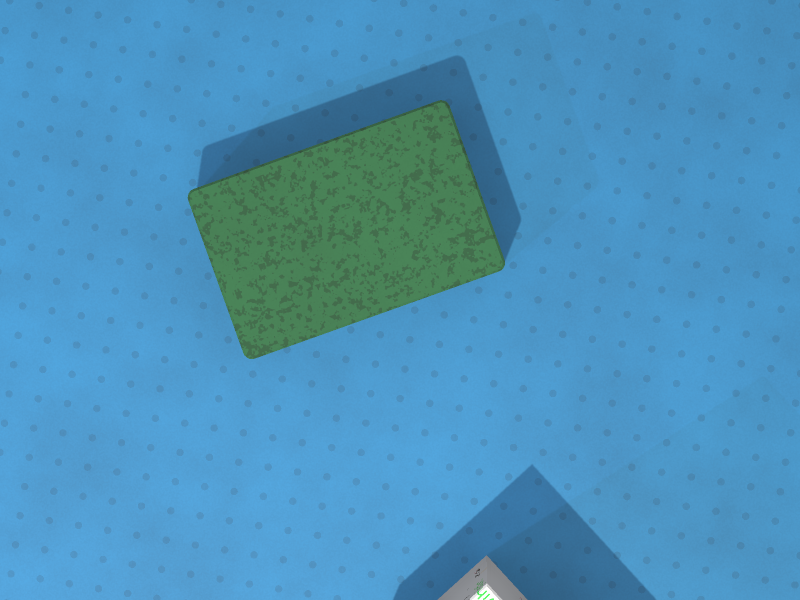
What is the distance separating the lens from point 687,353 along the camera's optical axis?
978 mm

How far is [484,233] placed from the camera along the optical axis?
95.1 centimetres

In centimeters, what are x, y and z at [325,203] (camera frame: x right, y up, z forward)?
(-3.0, 3.8, 95.3)

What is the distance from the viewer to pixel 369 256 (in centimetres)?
95.3

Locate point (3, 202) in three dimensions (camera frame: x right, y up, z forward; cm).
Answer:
(-16.3, 4.0, 98.5)

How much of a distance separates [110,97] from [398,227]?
133 mm

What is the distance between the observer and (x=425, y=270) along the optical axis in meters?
0.953

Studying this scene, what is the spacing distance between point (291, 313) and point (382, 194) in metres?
0.060

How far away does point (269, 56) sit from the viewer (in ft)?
3.211

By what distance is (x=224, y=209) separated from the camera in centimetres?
95.4

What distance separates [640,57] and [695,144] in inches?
1.65

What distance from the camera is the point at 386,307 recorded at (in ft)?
3.130

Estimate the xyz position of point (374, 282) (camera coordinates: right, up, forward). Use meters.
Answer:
(-0.010, 0.007, 0.954)

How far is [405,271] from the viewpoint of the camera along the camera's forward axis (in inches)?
37.52

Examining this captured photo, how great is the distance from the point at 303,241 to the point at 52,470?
14.5cm

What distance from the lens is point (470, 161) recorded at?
978 mm

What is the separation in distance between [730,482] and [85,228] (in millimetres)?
285

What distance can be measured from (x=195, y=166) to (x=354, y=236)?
0.078 metres
